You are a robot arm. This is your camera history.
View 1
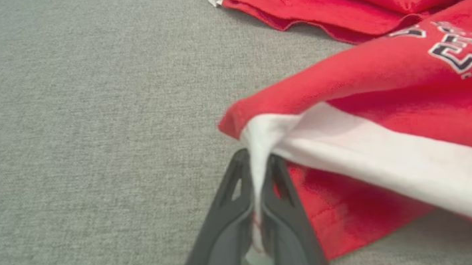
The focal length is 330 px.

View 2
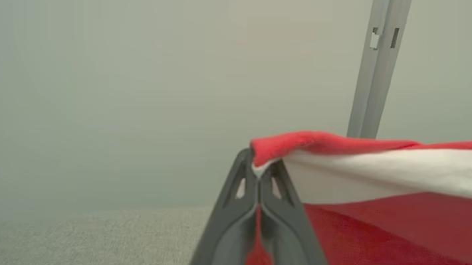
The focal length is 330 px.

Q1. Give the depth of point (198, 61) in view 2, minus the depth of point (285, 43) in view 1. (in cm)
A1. 30.9 cm

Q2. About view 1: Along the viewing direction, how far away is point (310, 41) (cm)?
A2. approx. 18.8 cm

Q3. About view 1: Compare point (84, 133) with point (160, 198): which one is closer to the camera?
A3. point (160, 198)

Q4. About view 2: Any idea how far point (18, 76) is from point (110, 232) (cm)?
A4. approx. 33.5 cm

